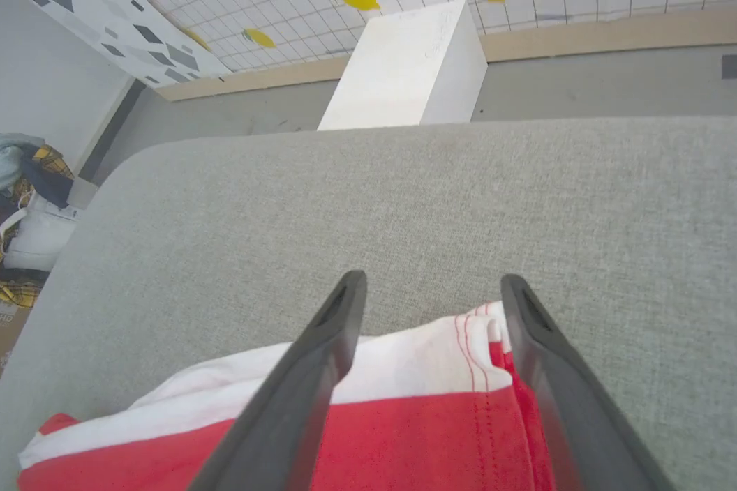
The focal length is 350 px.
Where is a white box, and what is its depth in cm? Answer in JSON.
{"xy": [410, 84], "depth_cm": 56.9}
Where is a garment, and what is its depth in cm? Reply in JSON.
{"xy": [435, 438], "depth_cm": 13.3}
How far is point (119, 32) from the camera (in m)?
0.976
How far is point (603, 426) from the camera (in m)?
0.063
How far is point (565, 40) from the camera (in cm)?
60.5
